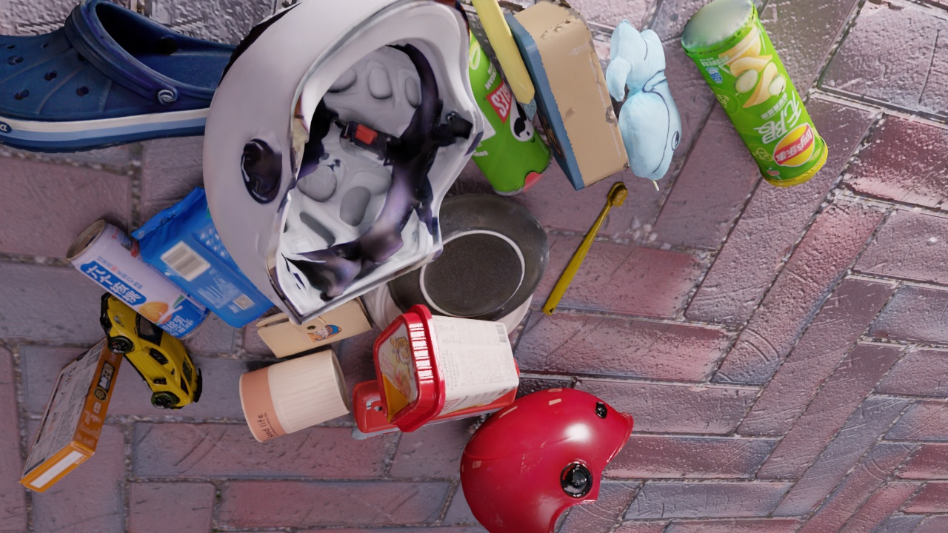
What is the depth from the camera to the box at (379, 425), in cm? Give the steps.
Edges: (355, 420), (516, 388)
Real size across the line of sight ≈ 20.4 cm
Apparent size = √((516 − 355)² + (420 − 388)²) = 164 px
Focal length ≈ 680 px
Distance = focal length × real size ÷ apparent size = 680 × 20.4 ÷ 164 = 84.6 cm
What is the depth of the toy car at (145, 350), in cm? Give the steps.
Edges: (105, 293), (190, 403)
Real size across the line of sight ≈ 14.6 cm
Apparent size = √((190 − 105)² + (403 − 293)²) = 139 px
Distance = focal length × real size ÷ apparent size = 680 × 14.6 ÷ 139 = 71.4 cm
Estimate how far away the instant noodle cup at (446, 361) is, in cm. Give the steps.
Edges: (375, 368), (516, 369)
Real size across the line of sight ≈ 15.1 cm
Apparent size = √((516 − 375)² + (369 − 368)²) = 141 px
Distance = focal length × real size ÷ apparent size = 680 × 15.1 ÷ 141 = 72.8 cm
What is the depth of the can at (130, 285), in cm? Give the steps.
Edges: (78, 235), (201, 322)
Real size across the line of sight ≈ 14.9 cm
Apparent size = √((201 − 78)² + (322 − 235)²) = 151 px
Distance = focal length × real size ÷ apparent size = 680 × 14.9 ÷ 151 = 67.1 cm
